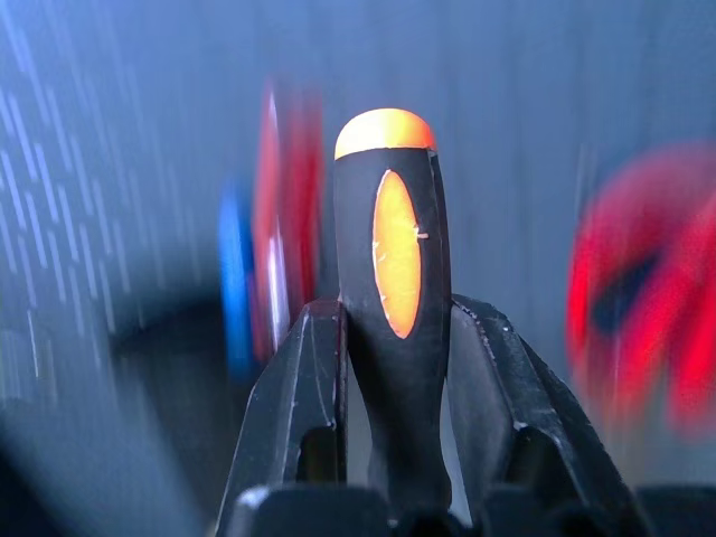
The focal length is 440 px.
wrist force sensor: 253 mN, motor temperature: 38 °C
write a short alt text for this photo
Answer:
a robot gripper holds a black and orange handle while the background blurs with motion.
What is the direct line distance between the spot at (519, 188) and the slim black-and-orange-handled screwdriver at pixel (389, 269) (mm)? Digits only.
Answer:
129
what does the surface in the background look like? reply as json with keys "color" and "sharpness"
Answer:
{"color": "blue-grey", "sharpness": "blurry"}
Is the slim black-and-orange-handled screwdriver at pixel (389, 269) farther from the camera than the spot at (640, 138), or is it the other way around?
Answer:
spot at (640, 138)
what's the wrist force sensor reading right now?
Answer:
the wrist force sensor reads 253 mN.
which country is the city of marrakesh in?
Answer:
morocco
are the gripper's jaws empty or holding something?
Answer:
holding something
